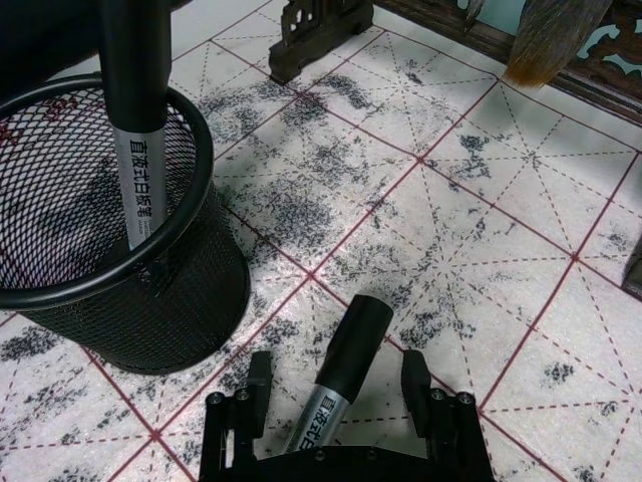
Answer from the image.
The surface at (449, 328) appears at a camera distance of 18.7 cm.
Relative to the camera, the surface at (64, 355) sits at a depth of 18.2 cm.
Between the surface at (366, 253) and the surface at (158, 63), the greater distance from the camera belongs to the surface at (366, 253).
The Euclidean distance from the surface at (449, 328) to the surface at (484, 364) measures 2.1 cm.
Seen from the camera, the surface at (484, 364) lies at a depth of 17.8 cm.
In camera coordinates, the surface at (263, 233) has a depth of 21.4 cm.
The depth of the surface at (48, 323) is 12.0 cm.
